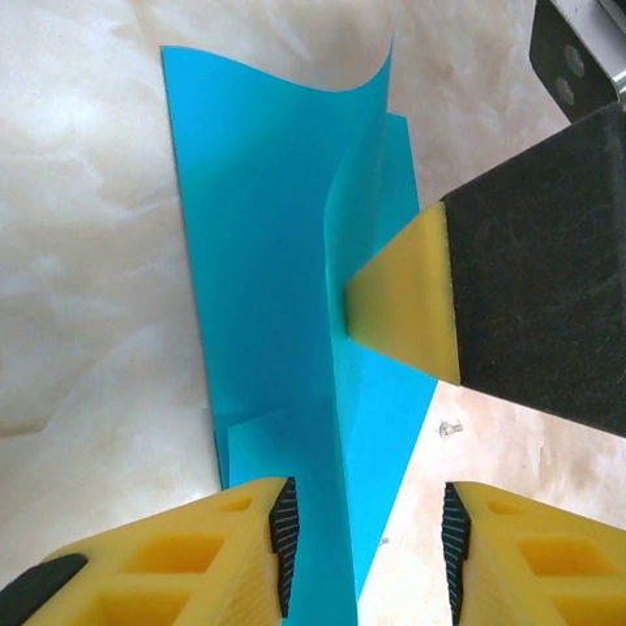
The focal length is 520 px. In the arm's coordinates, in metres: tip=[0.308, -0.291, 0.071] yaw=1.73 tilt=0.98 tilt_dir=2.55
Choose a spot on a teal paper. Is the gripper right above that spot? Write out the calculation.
Teal paper: pixel (299, 183)
Where the gripper would land: (218, 478)
Gap right in the image ≈ 0.020 m
Gap up in the image ≈ 0.088 m
Image right, in the arm's axes = (cos(yaw), sin(yaw)) = (cos(1.73), sin(1.73)) = (-0.159, 0.987)
Image up, in the arm's axes = (-sin(yaw), cos(yaw)) = (-0.987, -0.159)
Move = gap right × image right + gap up × image up = 0.020 × (-0.159, 0.987) + 0.088 × (-0.987, -0.159) = (-0.090, 0.006) m
Target = tip + move = (0.308, -0.291) + (-0.090, 0.006) = (0.218, -0.285) m
Length of the move = √((-0.090)² + 0.006²) = 0.090 m
Lined up (within 0.02 m)? 0.090 ≥ 0.02, so no
